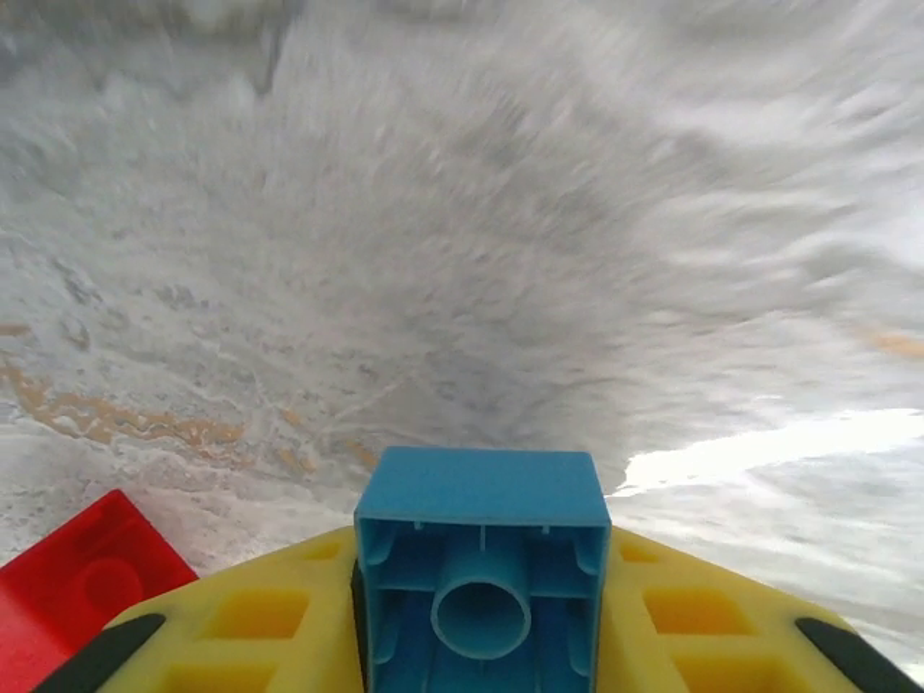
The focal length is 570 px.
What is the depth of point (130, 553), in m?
0.114
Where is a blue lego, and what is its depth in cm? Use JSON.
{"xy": [482, 542], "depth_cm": 7.3}
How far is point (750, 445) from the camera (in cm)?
11.2
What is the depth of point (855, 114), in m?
0.098
